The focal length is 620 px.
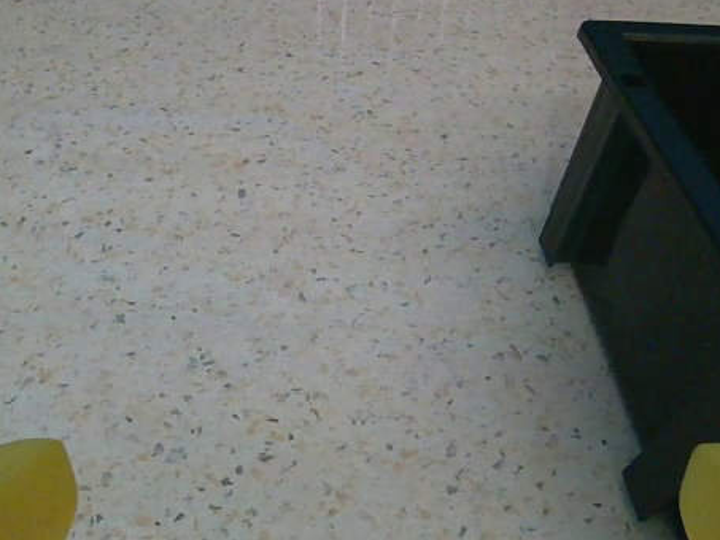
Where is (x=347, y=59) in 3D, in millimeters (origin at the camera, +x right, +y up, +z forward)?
(-6, 109, 317)

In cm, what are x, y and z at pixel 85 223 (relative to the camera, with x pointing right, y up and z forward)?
(-10.3, 1.8, 23.2)

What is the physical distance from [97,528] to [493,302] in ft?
0.46

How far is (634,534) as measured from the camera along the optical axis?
169 millimetres

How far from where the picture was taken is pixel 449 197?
0.25 metres

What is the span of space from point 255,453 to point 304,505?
0.02m

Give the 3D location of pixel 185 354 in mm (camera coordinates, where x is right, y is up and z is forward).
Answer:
(-55, -27, 198)

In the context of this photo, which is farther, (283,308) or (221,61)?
(221,61)

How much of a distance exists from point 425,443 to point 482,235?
0.09 m

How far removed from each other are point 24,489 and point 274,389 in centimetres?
11.0

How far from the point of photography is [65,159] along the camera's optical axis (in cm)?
25.5

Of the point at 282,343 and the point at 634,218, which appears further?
the point at 282,343

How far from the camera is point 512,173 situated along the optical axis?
0.867 ft

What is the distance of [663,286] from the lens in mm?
164

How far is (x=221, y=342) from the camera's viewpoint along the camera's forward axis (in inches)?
7.94

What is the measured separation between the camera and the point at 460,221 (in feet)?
0.80

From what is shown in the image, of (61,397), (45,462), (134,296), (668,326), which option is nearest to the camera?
(45,462)

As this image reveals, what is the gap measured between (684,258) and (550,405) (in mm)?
64

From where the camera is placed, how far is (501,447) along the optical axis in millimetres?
183

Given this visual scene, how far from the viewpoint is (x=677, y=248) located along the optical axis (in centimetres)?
15.6

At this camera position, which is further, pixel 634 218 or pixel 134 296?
pixel 134 296

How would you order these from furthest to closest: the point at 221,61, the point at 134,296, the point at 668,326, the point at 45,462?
1. the point at 221,61
2. the point at 134,296
3. the point at 668,326
4. the point at 45,462

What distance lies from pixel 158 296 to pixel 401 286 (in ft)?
0.28
